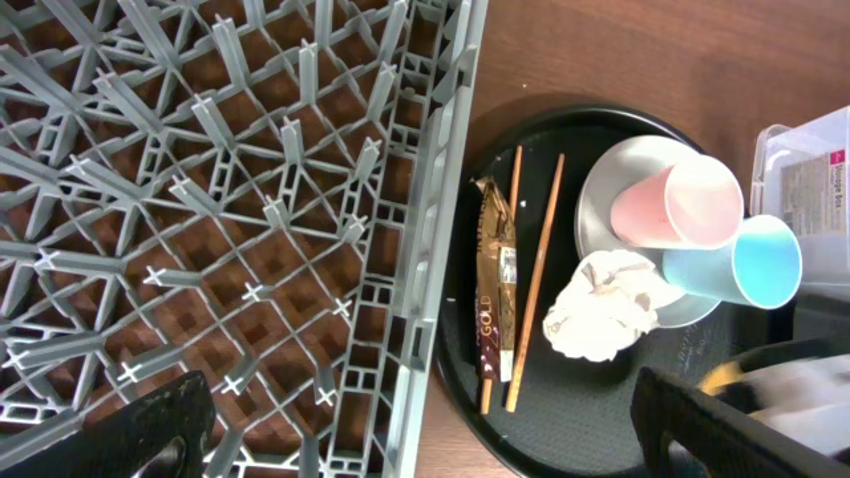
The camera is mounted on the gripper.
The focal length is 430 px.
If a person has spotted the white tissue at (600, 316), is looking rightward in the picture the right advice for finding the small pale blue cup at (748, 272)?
Yes.
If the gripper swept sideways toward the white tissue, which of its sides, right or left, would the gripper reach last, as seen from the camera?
Right.
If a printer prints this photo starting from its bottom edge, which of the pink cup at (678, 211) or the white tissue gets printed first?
The white tissue.
